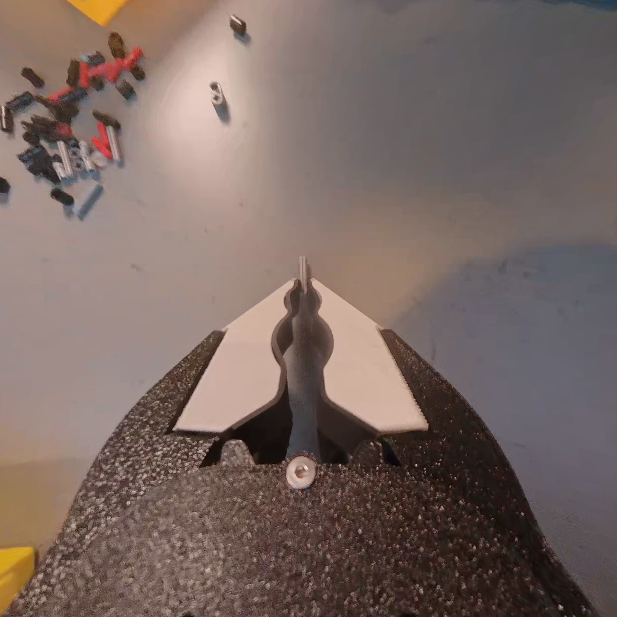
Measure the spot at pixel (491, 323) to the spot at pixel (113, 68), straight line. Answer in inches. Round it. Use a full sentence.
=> The distance from the spot at pixel (491, 323) to the spot at pixel (113, 68) is 11 in.
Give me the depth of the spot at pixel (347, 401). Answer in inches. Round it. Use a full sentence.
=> The spot at pixel (347, 401) has a depth from the camera of 3 in.
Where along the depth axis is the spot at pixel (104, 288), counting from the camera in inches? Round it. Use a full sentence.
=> The estimated depth of the spot at pixel (104, 288) from the camera is 6 in.
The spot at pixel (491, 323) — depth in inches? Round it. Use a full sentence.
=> From the viewpoint of this photo, the spot at pixel (491, 323) is 6 in away.
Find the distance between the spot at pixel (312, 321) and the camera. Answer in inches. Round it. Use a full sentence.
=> From where the picture was taken, the spot at pixel (312, 321) is about 6 in away.
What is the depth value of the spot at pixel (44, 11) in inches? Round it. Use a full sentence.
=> The distance between the lens and the spot at pixel (44, 11) is 7 in.
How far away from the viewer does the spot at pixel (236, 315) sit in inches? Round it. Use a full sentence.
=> The distance from the camera to the spot at pixel (236, 315) is 6 in.
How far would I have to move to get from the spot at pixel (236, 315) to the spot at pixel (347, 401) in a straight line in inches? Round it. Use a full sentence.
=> The spot at pixel (236, 315) and the spot at pixel (347, 401) sit about 4 in from each other.
